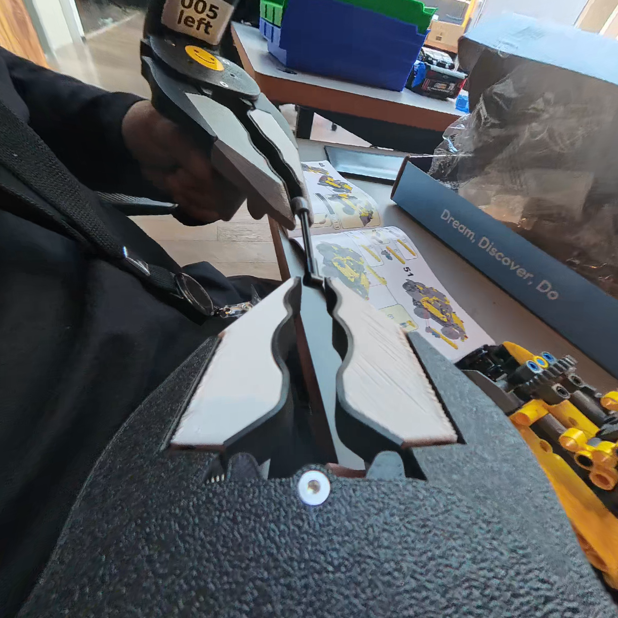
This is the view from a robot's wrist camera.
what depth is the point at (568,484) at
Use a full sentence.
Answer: The point at (568,484) is at a depth of 133 millimetres.
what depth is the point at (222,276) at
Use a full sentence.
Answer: The point at (222,276) is at a depth of 352 millimetres.
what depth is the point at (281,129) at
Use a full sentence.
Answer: The point at (281,129) is at a depth of 204 millimetres.
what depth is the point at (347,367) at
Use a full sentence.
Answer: The point at (347,367) is at a depth of 83 millimetres.
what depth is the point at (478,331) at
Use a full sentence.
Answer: The point at (478,331) is at a depth of 251 millimetres.
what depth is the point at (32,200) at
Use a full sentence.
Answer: The point at (32,200) is at a depth of 137 millimetres.
